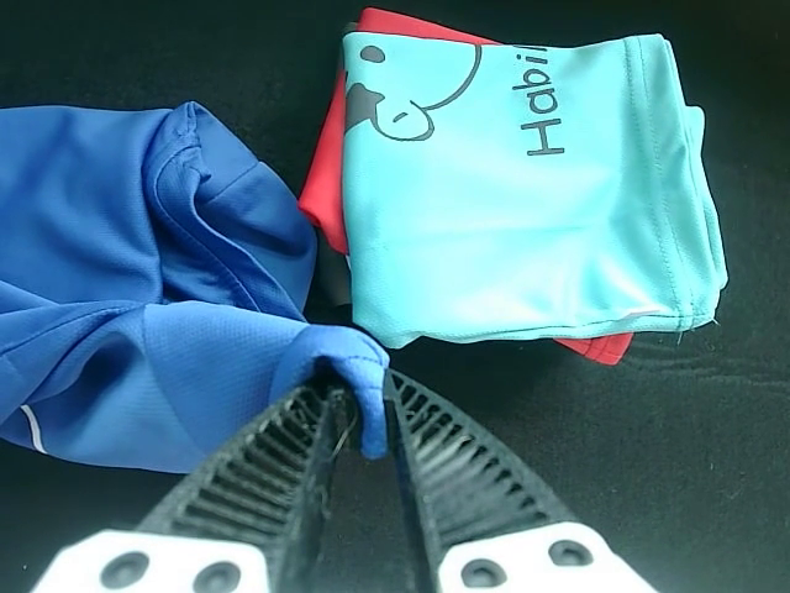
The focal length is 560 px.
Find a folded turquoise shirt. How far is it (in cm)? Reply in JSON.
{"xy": [517, 184], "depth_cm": 25.2}
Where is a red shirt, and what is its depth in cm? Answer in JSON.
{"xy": [321, 198], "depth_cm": 24.2}
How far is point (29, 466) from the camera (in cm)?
24.2
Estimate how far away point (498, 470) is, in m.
0.096
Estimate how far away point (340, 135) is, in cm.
25.0
